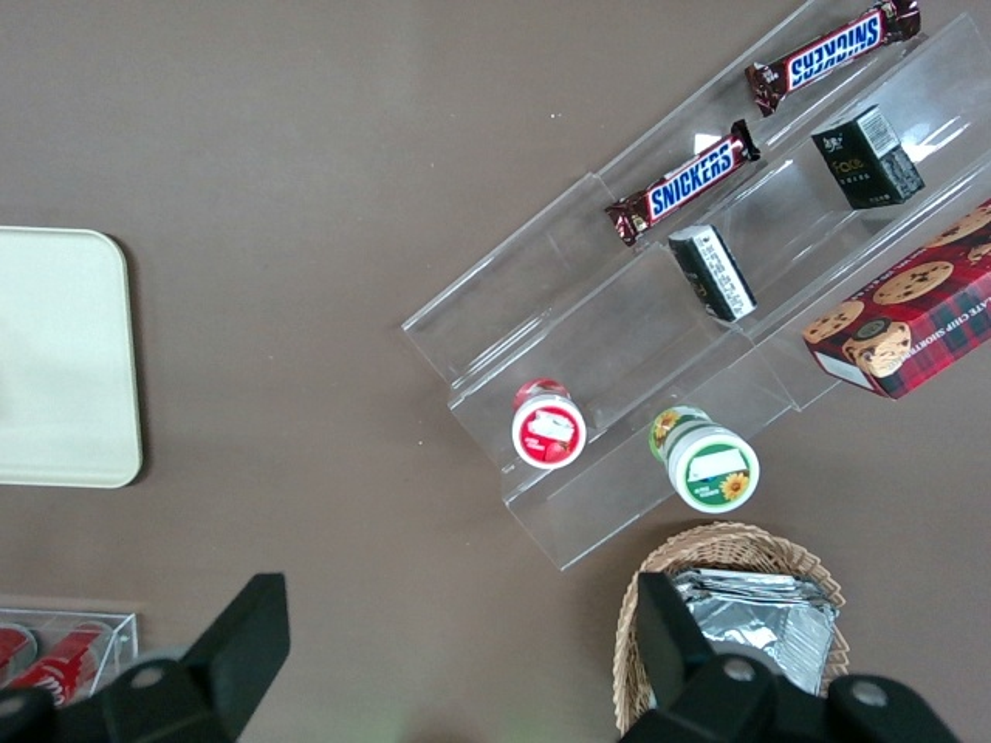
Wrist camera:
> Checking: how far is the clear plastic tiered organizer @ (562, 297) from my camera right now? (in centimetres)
Roughly 59.1 centimeters
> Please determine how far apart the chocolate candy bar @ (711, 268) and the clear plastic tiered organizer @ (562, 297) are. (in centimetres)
Roughly 18.0 centimeters
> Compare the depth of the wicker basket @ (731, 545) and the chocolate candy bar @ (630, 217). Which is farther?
The wicker basket
